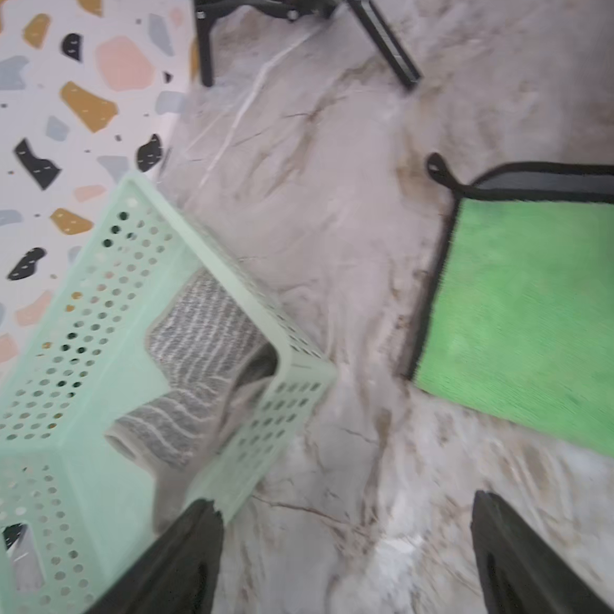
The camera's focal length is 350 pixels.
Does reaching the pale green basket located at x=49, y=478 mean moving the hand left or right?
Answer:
Left.
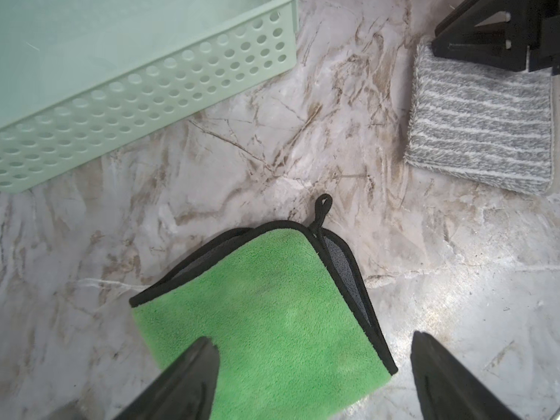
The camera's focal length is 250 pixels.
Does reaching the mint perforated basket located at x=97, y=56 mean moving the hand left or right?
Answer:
Left.
